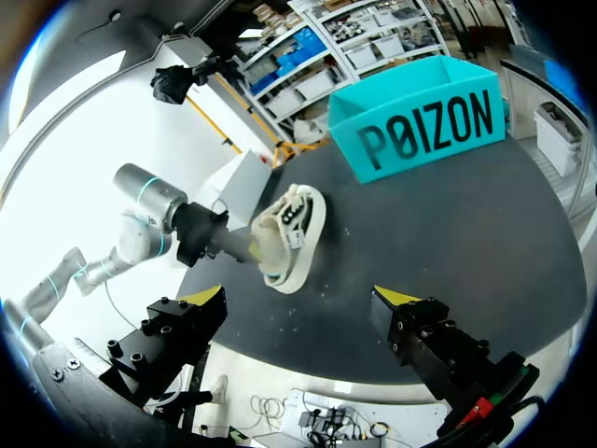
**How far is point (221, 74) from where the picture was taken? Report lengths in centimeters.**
It's about 160.4 cm away.

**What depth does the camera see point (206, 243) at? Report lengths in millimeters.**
Somewhere near 326 mm.

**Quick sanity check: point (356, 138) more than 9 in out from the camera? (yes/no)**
yes

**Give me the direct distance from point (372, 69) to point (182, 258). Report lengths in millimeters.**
It comes to 2319 mm.

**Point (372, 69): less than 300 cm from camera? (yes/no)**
yes

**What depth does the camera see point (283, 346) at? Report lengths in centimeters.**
About 29.8 cm from the camera.

